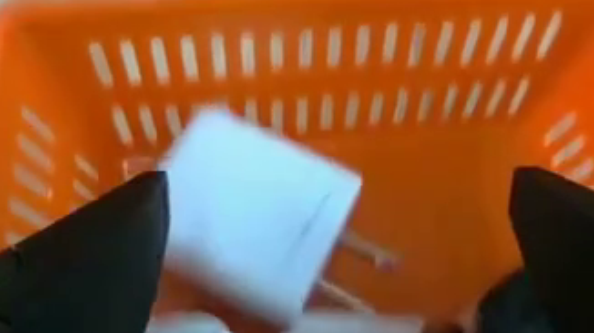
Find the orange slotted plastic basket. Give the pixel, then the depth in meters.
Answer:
(356, 124), 0.172 meters

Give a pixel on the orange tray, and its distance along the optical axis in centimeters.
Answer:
(339, 77), 15.3 centimeters

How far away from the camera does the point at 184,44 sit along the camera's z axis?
147mm

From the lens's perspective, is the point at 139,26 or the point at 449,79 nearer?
the point at 139,26

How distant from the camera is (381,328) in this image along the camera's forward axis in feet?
0.43

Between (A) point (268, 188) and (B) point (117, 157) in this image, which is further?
(B) point (117, 157)

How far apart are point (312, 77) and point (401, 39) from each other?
25mm

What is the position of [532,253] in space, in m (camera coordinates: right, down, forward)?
(0.040, 0.014, 0.102)

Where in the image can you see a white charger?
[254,215]

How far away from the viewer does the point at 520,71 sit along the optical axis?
0.16 meters

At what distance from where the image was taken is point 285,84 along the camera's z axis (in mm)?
154

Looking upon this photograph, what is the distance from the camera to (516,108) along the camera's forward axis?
6.80 inches

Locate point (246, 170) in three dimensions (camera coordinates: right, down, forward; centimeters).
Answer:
(-1.2, 0.1, 14.3)

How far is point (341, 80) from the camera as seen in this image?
15.5cm

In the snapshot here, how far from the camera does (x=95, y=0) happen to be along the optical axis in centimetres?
12.7

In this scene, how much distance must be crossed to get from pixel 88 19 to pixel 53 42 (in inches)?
0.43

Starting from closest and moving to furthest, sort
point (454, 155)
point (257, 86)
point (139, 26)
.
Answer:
point (139, 26), point (257, 86), point (454, 155)

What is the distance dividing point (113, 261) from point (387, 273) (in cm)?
9.5

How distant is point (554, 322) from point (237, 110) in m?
0.10

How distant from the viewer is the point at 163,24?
5.22 inches
